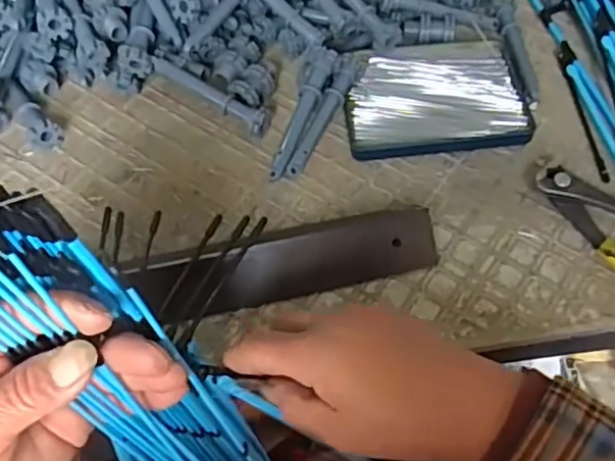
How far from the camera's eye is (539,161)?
1.436 ft

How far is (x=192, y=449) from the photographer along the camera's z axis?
34.4cm

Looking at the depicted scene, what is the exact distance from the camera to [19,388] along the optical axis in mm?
242

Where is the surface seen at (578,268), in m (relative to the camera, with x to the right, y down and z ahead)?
(0.169, 0.024, 0.392)

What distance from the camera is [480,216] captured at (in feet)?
1.361

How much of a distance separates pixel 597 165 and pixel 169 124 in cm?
29.8

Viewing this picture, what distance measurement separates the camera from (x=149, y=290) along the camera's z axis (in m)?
0.365

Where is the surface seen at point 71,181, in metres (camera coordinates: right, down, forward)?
(-0.157, -0.032, 0.434)

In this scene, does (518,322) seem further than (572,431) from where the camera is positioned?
Yes

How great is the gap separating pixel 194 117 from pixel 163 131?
24 mm

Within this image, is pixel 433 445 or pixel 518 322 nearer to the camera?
pixel 433 445

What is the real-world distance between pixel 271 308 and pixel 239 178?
3.96 inches

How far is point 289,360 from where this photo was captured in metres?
0.293

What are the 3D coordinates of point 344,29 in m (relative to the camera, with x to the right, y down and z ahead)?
(0.027, -0.145, 0.478)

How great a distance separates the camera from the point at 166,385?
266mm

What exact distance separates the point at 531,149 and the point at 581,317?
0.130 m

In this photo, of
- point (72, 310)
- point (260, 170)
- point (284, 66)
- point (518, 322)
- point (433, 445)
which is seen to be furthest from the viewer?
point (284, 66)

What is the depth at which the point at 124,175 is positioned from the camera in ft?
1.433

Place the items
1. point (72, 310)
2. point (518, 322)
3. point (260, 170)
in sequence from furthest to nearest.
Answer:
point (260, 170), point (518, 322), point (72, 310)

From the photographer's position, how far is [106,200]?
0.426 metres

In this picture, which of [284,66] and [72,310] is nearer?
[72,310]

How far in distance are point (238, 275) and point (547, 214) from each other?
20.5cm

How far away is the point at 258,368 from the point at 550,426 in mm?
133
